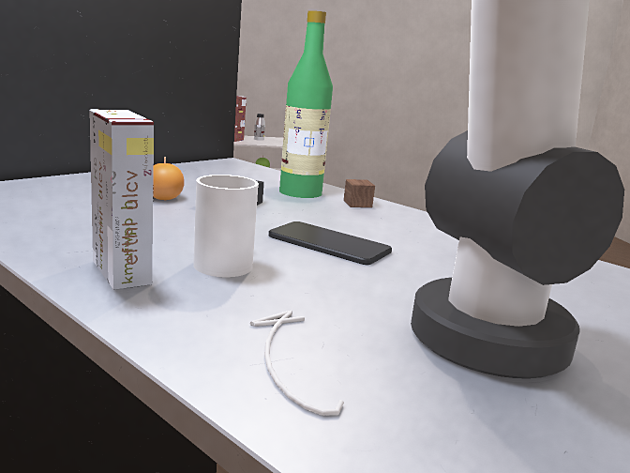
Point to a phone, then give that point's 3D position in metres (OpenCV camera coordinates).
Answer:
[331,242], at (0.020, 0.008, 0.769)

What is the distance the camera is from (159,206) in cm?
87.9

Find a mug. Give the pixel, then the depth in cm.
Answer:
(225, 224), 62.5 cm

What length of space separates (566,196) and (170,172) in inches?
23.54

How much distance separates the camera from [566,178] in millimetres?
458

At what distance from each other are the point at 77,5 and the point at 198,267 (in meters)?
0.590

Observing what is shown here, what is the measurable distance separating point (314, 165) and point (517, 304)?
21.64 inches

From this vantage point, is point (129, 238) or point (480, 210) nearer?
point (480, 210)

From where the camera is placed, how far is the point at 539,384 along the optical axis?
1.627 feet

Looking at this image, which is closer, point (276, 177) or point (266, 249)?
point (266, 249)

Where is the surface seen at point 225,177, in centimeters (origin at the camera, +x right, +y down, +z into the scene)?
(-10.3, -6.7, 67.4)

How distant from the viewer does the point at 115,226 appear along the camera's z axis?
56.2 centimetres

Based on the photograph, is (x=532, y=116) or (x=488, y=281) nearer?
(x=532, y=116)

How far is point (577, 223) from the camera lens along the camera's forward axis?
47.8 centimetres

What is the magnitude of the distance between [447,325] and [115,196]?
32.6cm

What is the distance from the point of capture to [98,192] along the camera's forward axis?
0.595 m

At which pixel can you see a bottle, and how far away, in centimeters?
(307, 116), 97.1 centimeters

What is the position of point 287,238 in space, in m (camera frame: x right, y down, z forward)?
(-0.037, 0.003, 0.775)

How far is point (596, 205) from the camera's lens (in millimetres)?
479

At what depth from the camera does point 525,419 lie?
444 mm
